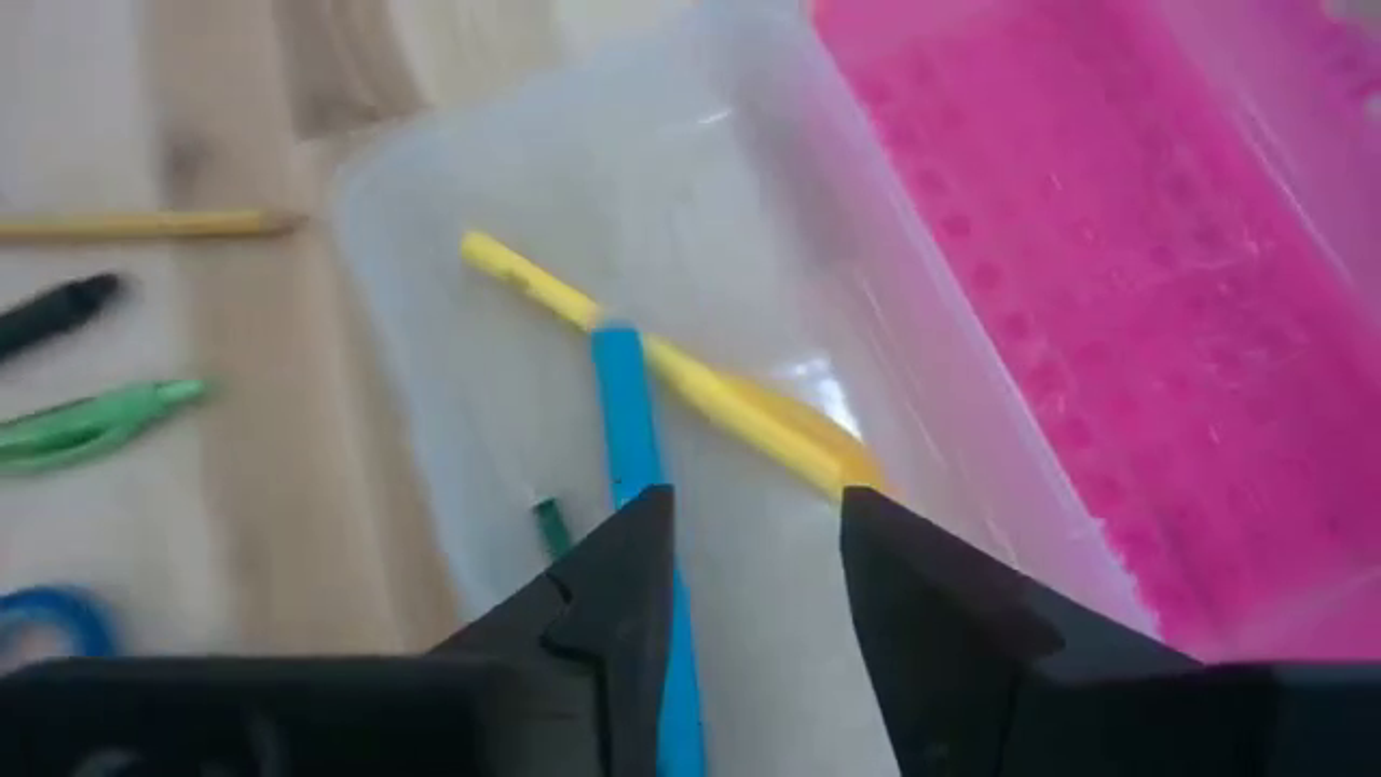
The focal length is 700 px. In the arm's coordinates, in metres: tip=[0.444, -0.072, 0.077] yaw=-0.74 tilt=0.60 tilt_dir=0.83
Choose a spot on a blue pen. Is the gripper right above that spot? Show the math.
Blue pen: at (616, 346)
Spot straight below the gripper: (732, 533)
Offset right in the picture: about -0.031 m
Offset up in the picture: about 0.047 m
Picture right, in the arm's axes = (cos(yaw), sin(yaw)) = (cos(-0.74), sin(-0.74)) = (0.738, -0.674)
Picture up, in the arm's axes = (-sin(yaw), cos(yaw)) = (0.674, 0.738)
Move = offset right * picture right + offset up * picture up = -0.031 * (0.738, -0.674) + 0.047 * (0.674, 0.738) = (0.009, 0.056) m
Target = tip + move = (0.444, -0.072) + (0.009, 0.056) = (0.453, -0.016) m
Length of the move = sqrt(0.009^2 + 0.056^2) = 0.057 m
Lined up (within 0.02 m)? 0.057 >= 0.02, so no
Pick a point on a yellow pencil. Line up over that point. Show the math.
Yellow pencil: at (152, 225)
Spot straight below the gripper: (732, 533)
Offset right in the picture: about -0.170 m
Offset up in the picture: about 0.088 m
Picture right, in the arm's axes = (cos(yaw), sin(yaw)) = (cos(-0.74), sin(-0.74)) = (0.738, -0.674)
Picture up, in the arm's axes = (-sin(yaw), cos(yaw)) = (0.674, 0.738)
Move = offset right * picture right + offset up * picture up = -0.170 * (0.738, -0.674) + 0.088 * (0.674, 0.738) = (-0.066, 0.180) m
Target = tip + move = (0.444, -0.072) + (-0.066, 0.180) = (0.378, 0.108) m
Length of the move = sqrt((-0.066)^2 + 0.180^2) = 0.192 m
Lined up before moving (within 0.02 m)? 0.192 >= 0.02, so no
